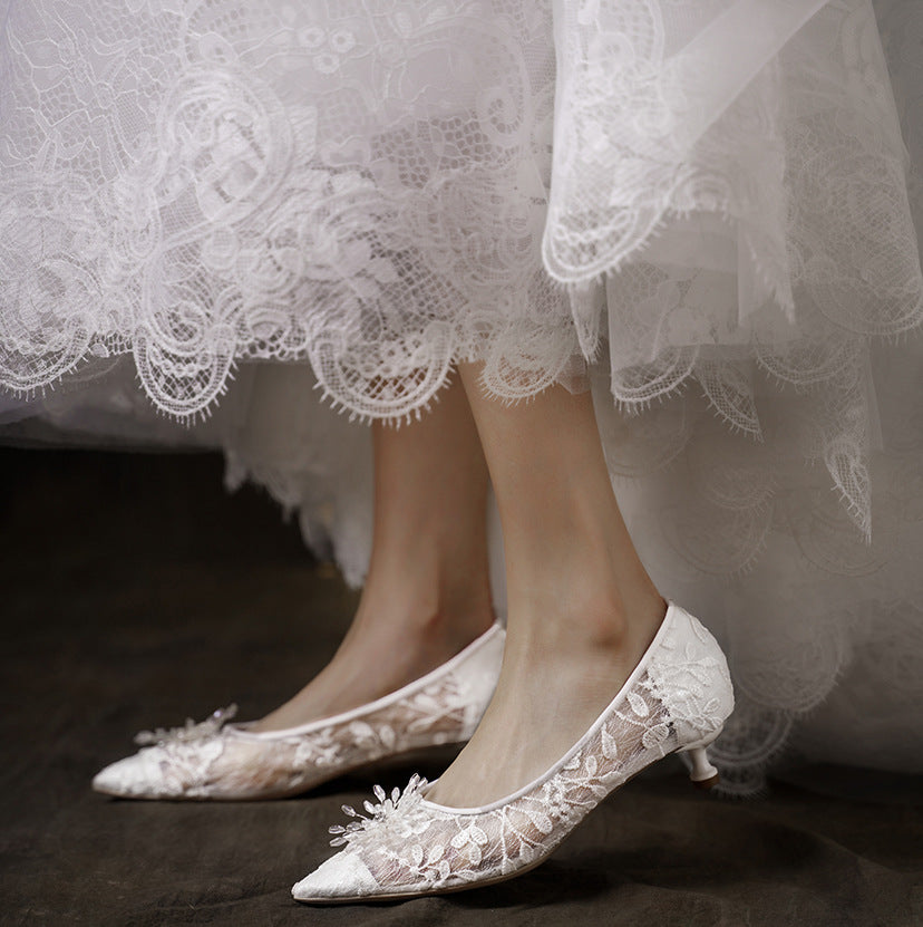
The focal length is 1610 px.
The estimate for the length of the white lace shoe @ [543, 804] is 245 mm.
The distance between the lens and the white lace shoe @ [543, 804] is 809 mm.
